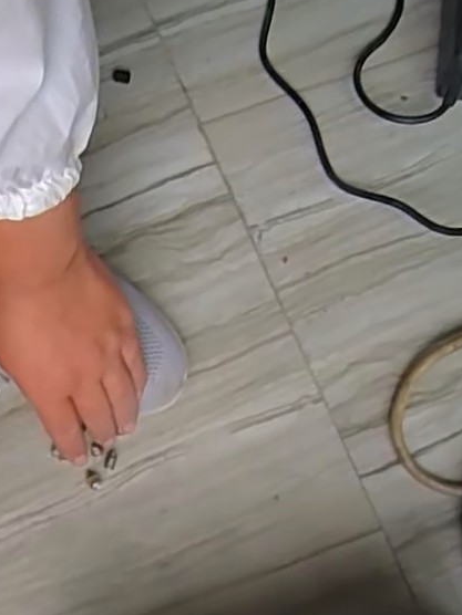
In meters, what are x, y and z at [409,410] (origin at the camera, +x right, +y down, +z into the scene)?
(0.126, 0.073, 0.522)

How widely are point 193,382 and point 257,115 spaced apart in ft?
0.723

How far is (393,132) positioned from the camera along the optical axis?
22.63 inches

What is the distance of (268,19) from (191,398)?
0.323 m

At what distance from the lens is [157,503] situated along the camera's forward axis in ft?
1.664

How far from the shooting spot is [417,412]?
1.712 ft

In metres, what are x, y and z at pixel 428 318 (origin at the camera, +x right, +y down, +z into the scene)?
(0.145, 0.008, 0.542)

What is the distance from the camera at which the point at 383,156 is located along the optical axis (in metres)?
0.573

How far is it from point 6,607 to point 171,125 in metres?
0.373

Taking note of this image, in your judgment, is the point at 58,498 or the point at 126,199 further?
the point at 126,199

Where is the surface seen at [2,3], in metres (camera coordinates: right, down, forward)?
(-0.078, -0.103, 0.247)

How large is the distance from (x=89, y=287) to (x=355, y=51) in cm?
33.0

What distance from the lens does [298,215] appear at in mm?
561

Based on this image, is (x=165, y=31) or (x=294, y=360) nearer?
(x=294, y=360)

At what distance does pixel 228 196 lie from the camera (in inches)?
22.16

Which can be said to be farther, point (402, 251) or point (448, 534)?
point (402, 251)

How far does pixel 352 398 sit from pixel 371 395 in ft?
0.045

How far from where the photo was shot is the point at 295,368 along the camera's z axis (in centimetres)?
53.1

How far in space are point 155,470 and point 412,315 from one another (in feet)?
0.712

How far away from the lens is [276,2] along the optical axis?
24.24 inches

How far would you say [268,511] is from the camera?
50.7cm
